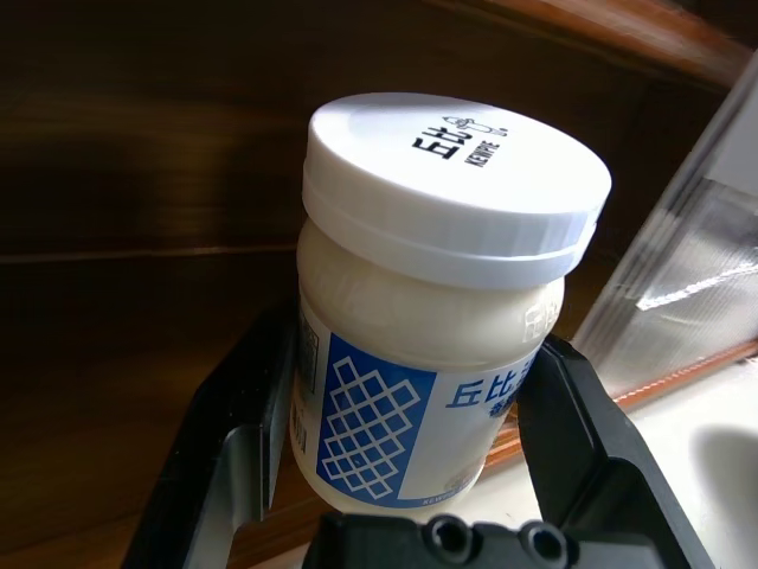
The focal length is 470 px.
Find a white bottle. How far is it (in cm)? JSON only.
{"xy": [454, 210], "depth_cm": 5.8}
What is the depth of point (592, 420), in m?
0.073
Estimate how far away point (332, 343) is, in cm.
7.7
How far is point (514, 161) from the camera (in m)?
0.072
